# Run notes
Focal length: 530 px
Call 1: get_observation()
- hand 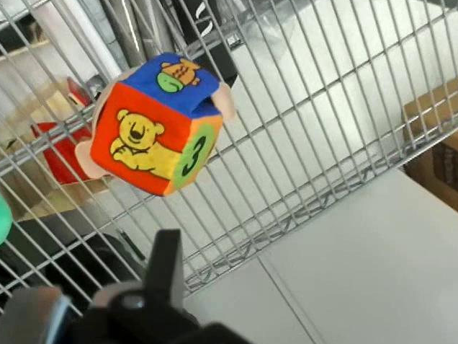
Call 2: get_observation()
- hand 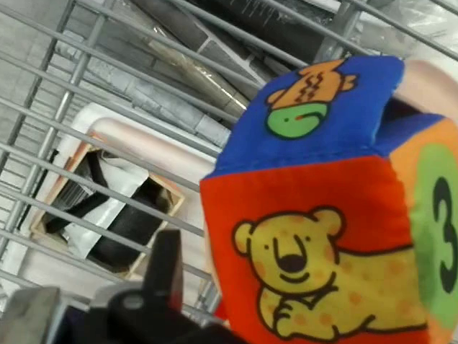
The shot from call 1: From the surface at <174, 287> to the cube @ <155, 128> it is 32.3 cm.
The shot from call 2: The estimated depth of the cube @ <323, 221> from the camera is 17.7 cm.
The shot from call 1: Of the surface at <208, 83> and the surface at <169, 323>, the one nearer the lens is the surface at <169, 323>.
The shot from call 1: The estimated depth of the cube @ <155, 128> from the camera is 44.1 cm.
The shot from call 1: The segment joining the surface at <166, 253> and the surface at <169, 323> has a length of 3.5 cm.
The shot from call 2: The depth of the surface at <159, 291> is 12.2 cm.
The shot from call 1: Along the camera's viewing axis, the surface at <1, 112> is 87.1 cm out.
